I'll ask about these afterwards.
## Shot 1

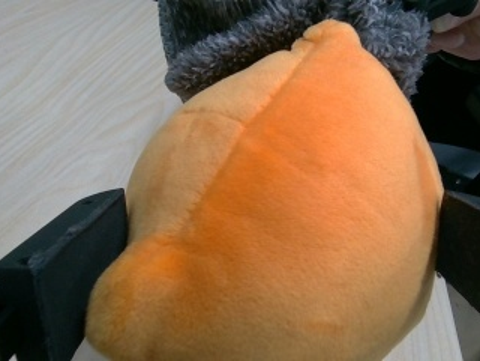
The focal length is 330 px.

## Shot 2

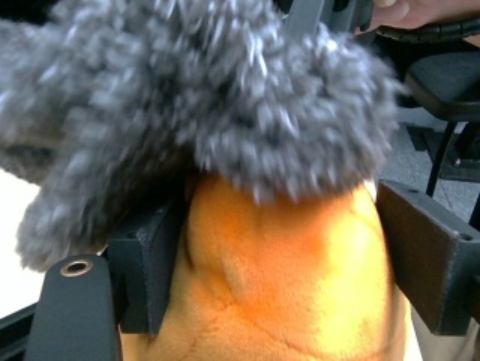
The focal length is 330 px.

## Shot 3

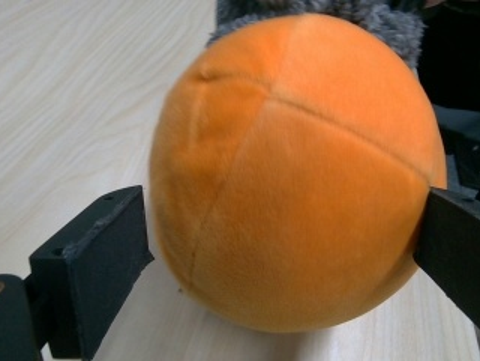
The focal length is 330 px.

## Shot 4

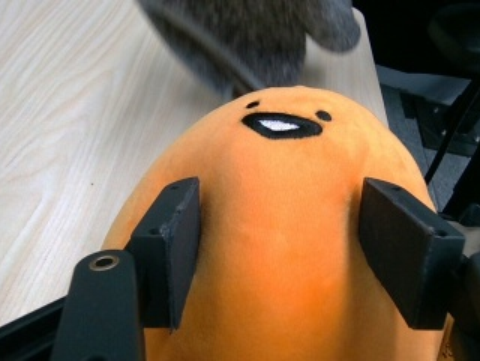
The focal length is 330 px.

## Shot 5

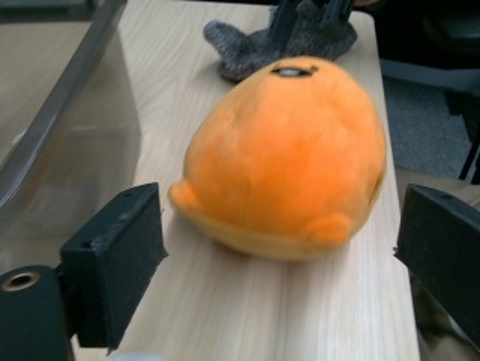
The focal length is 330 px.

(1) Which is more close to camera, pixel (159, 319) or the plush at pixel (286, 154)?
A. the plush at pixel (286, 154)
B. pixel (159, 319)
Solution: A
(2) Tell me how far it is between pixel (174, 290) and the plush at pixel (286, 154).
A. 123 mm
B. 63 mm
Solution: A
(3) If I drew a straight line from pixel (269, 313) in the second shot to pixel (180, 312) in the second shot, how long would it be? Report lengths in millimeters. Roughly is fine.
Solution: 21 mm.
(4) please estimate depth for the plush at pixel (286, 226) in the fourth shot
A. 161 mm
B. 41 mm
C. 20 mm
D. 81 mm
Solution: D
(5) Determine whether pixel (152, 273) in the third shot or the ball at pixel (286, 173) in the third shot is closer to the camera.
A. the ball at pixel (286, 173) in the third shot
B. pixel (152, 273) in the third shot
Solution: A
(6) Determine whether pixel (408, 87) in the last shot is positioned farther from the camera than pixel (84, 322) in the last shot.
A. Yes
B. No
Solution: A
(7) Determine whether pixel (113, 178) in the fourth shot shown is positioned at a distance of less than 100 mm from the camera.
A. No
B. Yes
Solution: A
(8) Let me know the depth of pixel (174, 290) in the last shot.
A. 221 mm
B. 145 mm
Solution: A
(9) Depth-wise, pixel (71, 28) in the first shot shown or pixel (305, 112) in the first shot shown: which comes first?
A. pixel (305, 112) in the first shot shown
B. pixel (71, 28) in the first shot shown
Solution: A
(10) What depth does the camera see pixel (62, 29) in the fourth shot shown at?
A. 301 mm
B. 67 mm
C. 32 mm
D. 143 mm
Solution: A
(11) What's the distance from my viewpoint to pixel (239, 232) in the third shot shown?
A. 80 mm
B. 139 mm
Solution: A
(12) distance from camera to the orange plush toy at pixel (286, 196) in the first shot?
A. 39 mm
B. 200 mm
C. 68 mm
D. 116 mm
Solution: C
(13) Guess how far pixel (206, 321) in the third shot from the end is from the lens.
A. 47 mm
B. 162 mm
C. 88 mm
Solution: B
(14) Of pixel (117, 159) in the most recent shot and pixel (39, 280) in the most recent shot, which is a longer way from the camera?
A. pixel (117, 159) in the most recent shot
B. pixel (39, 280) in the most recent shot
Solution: A
